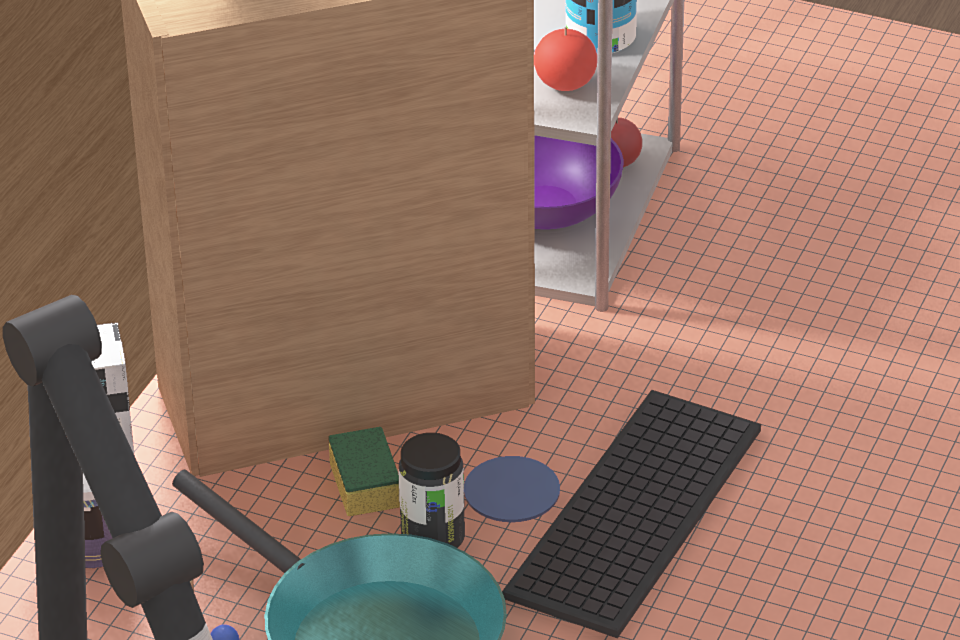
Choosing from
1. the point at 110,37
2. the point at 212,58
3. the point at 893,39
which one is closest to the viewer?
the point at 212,58

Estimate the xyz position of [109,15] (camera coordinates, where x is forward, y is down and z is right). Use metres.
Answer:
(5.763, -0.533, -0.649)

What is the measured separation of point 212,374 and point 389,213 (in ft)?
0.835

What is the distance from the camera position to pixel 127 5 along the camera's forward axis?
3265mm

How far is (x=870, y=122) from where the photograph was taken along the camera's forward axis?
398.9cm

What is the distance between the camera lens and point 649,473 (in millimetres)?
3462

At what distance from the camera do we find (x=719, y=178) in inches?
153.66

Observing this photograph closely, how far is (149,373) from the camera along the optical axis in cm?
498.4

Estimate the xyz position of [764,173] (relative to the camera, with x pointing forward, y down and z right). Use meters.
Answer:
(3.910, -0.174, 0.338)

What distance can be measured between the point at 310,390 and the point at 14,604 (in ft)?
1.264

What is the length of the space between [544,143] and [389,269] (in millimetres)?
529

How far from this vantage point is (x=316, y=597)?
3.330 m

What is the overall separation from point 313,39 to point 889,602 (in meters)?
0.812

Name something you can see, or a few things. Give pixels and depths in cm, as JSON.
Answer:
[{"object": "sponge", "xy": [364, 471], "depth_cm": 343.5}, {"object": "coaster", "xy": [511, 489], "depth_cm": 346.5}]

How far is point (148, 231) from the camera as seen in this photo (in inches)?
135.46

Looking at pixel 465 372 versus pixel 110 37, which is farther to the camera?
pixel 110 37

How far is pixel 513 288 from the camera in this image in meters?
3.469

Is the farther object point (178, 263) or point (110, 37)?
point (110, 37)
